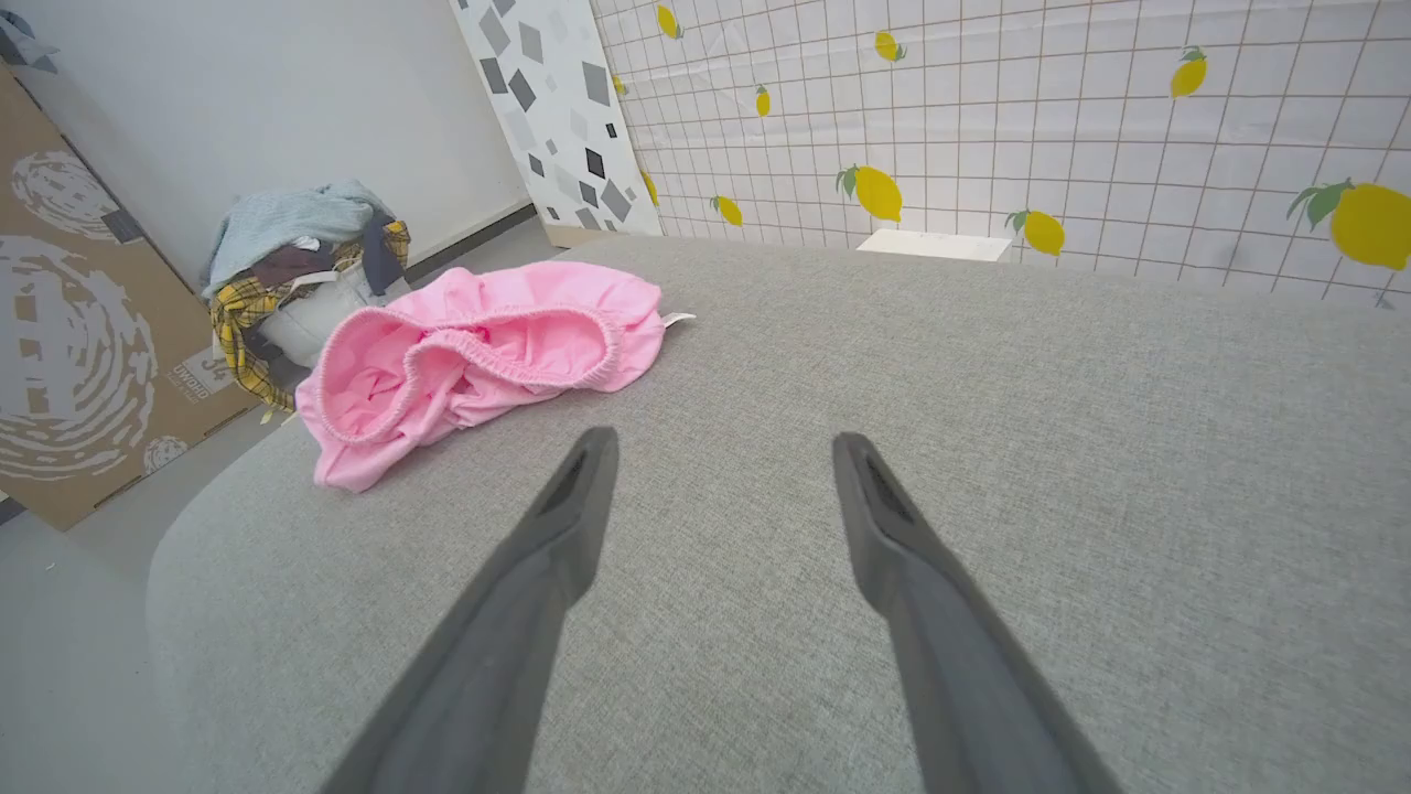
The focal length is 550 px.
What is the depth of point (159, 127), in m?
1.261
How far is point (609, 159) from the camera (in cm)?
126.8
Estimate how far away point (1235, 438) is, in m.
0.201
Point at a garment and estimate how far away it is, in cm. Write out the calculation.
Position in the image: (502, 338)
Edge pixels: (444, 275), (499, 414)
Span in pixels = √((499 - 444)² + (414 - 275)²) = 149 px
Actual span ≈ 9.7 cm
Distance from the camera = focal length · actual span / span in pixels = 550 · 9.7 / 149 = 35.8 cm
